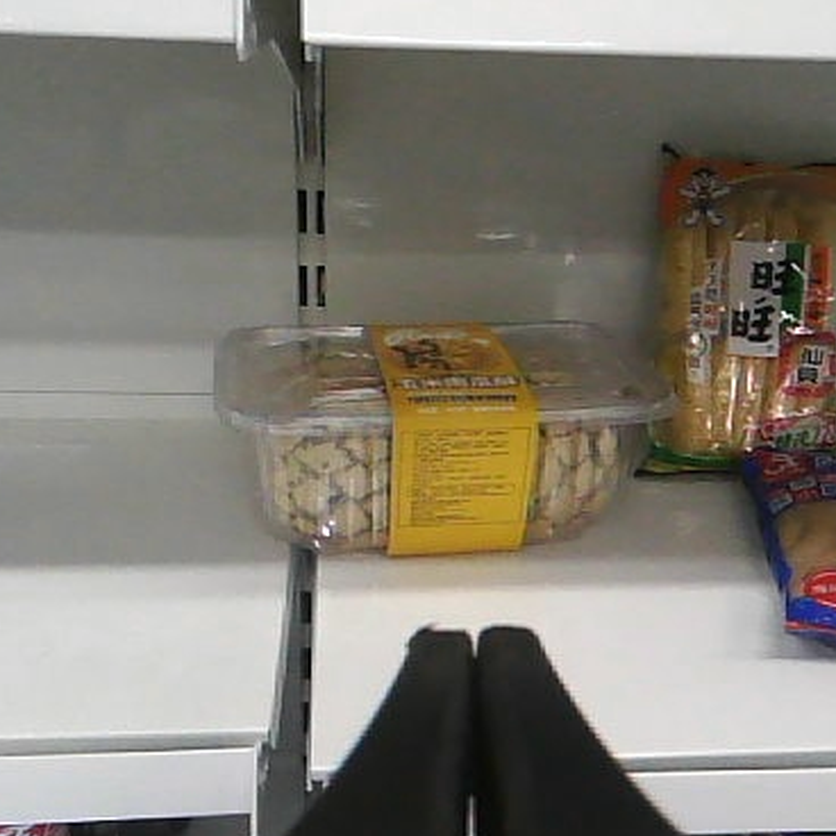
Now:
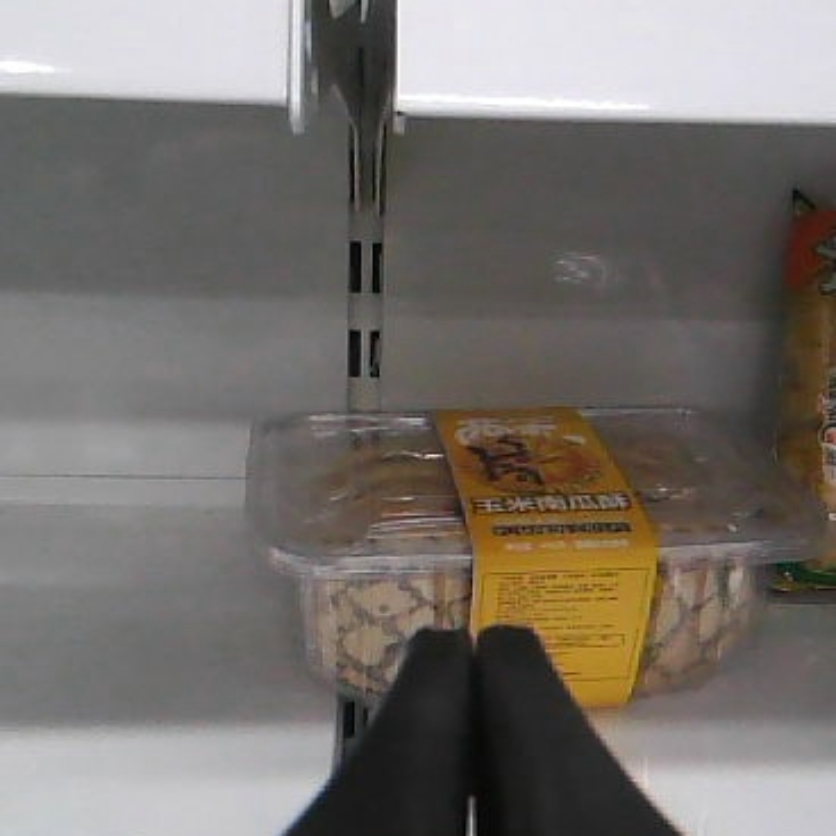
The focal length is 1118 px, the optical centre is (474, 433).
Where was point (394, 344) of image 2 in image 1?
[336, 277]
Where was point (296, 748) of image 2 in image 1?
[257, 578]
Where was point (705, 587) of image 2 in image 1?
[579, 449]
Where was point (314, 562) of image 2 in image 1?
[267, 421]
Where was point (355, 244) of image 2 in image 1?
[301, 191]
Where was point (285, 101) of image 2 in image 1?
[231, 39]
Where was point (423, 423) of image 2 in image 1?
[359, 333]
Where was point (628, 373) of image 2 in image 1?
[533, 301]
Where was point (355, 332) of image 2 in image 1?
[303, 267]
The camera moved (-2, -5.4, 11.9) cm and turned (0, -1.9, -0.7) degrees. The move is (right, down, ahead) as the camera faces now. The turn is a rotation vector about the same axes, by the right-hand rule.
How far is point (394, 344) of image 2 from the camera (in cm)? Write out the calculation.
In image 1: (336, 277)
Lens distortion: small
With the camera's turn undone = (336, 277) rotated by (0, 1.9, 0.7) degrees = (375, 276)
Shift in y = 276 - 344 = -68 px
Pixels from centre = 276 - 433 = -157 px
Depth = (focal length × move down - pixels from centre × move ahead) / shift = (1118 × (-5.4) - (-157) × 11.9) / (-68) = (-6037.2 - (-1868.3)) / (-68) = -4168.9 / (-68) = 61.3 cm
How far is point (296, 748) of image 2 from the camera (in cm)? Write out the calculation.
In image 1: (257, 578)
Lens distortion: small
With the camera's turn undone = (257, 578) rotated by (0, 1.9, 0.7) degrees = (293, 575)
Shift in y = 575 - 748 = -173 px
Pixels from centre = 575 - 433 = 142 px
Depth = (focal length × move down - pixels from centre × move ahead) / shift = (1118 × (-5.4) - 142 × 11.9) / (-173) = (-6037.2 - 1689.8) / (-173) = -7727 / (-173) = 44.7 cm
